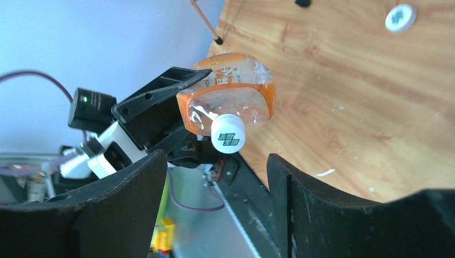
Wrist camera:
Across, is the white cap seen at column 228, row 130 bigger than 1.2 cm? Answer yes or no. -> Yes.
